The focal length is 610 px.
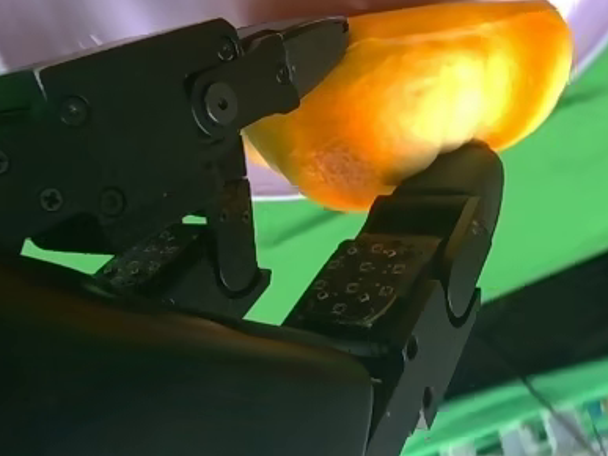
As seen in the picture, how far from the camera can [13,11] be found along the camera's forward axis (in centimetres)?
15.9

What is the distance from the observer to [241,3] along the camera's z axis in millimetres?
184

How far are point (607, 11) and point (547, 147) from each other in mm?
116

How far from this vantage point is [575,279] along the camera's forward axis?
0.71 m

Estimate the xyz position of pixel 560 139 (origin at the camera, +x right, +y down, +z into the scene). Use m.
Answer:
(0.133, -0.046, 0.302)

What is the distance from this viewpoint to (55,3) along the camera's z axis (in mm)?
164

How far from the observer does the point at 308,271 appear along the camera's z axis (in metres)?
0.37

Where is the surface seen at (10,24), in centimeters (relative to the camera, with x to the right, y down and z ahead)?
(-7.3, -5.1, 16.1)

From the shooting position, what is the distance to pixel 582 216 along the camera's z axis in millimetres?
399

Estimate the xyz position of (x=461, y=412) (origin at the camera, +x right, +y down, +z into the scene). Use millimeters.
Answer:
(195, 229, 747)

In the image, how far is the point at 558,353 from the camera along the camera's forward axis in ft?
2.32

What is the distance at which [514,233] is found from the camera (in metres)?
0.40

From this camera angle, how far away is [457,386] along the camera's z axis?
0.76 meters
